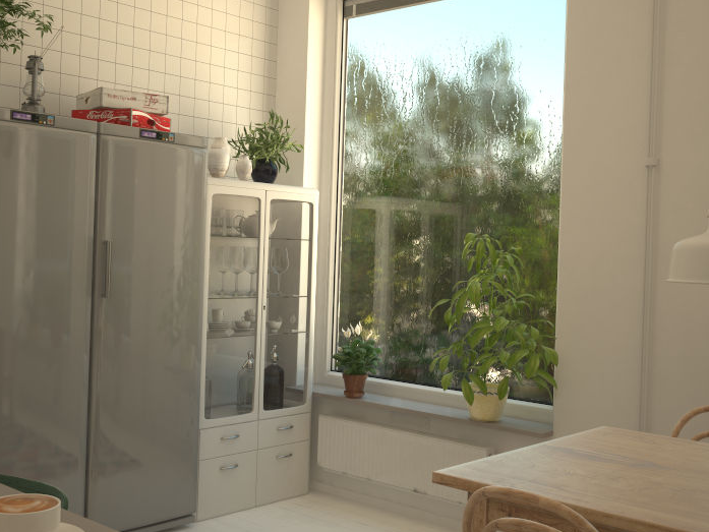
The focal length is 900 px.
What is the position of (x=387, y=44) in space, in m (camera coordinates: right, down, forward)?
(0.17, -1.17, 4.75)

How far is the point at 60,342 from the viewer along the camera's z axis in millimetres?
3519

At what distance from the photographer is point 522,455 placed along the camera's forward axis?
2.35 metres

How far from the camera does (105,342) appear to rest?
12.1ft

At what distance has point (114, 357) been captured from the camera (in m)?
3.71

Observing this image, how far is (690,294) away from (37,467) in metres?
2.61

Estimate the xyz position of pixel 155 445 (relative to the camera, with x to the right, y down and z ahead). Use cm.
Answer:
(-86, 77, 388)

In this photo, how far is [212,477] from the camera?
166 inches

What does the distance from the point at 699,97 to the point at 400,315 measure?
185 centimetres

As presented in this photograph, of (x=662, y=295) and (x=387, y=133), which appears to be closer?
(x=662, y=295)

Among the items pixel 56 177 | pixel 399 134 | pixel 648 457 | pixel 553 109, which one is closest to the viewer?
pixel 648 457

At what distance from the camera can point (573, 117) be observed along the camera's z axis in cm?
385

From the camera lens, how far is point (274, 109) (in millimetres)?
5049

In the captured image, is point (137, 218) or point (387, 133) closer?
point (137, 218)

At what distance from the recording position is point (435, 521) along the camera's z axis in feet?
14.1

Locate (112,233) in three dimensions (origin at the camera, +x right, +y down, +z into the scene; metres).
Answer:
(-0.99, -0.13, 3.68)

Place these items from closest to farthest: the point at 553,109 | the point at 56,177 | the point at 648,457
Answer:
1. the point at 648,457
2. the point at 56,177
3. the point at 553,109

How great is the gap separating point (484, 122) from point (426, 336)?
1098mm

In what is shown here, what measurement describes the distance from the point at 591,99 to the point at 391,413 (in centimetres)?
178

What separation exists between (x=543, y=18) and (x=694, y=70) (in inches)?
33.9

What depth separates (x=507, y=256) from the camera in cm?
398

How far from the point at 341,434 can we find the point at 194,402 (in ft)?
2.85
